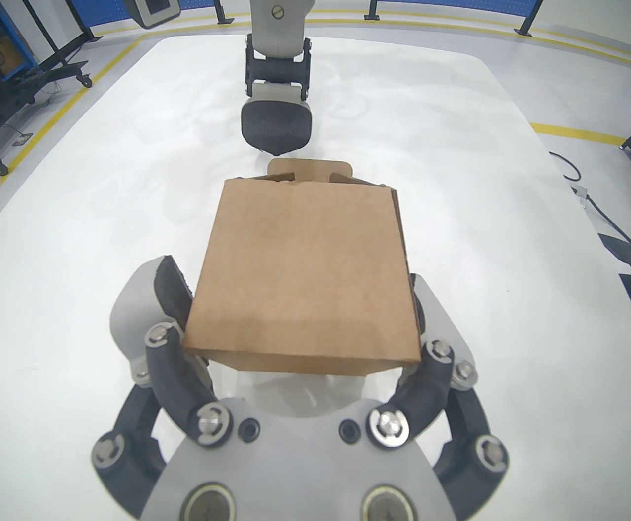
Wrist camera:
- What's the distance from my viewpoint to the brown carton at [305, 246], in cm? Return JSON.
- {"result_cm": 9.6}
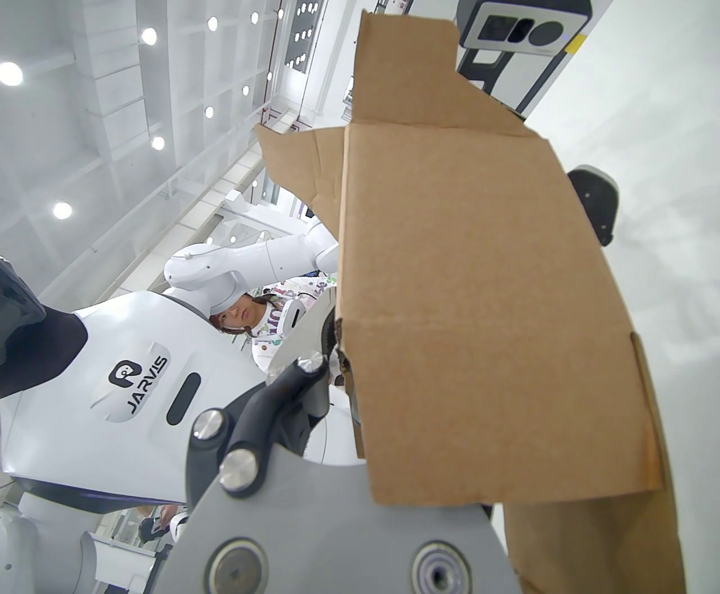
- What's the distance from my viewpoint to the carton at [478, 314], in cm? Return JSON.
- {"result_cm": 6.7}
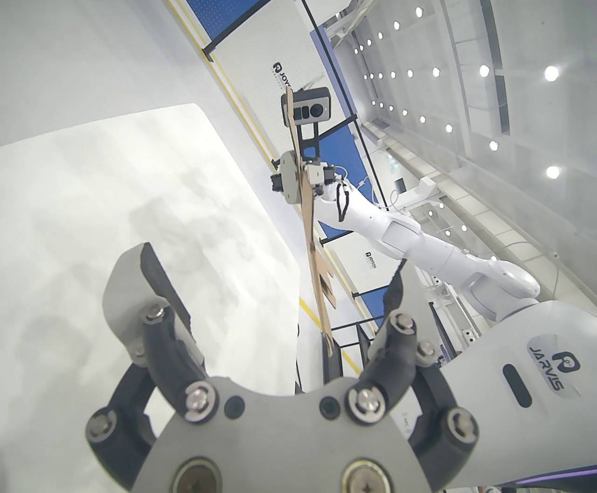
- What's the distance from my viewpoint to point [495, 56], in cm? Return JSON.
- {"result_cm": 295.2}
